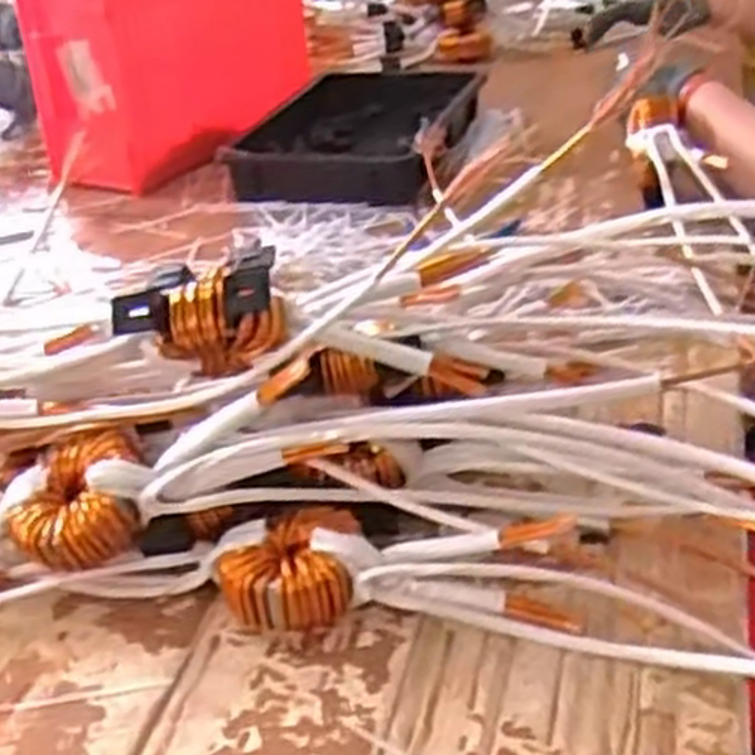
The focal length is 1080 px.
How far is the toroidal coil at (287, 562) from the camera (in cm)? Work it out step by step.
Edges: (213, 575), (351, 575)
Actual span ~ 8.4 cm
Span in the image = 351 - 213 = 138 px
Depth = focal length * actual span / span in the image = 1080 * 8.4 / 138 = 65.7 cm
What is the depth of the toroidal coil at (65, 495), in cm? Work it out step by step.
Edges: (72, 434), (71, 570)
Actual span ~ 8.5 cm
Span in the image = sqrt((72 - 71)**2 + (570 - 434)**2) = 136 px
Depth = focal length * actual span / span in the image = 1080 * 8.5 / 136 = 67.5 cm
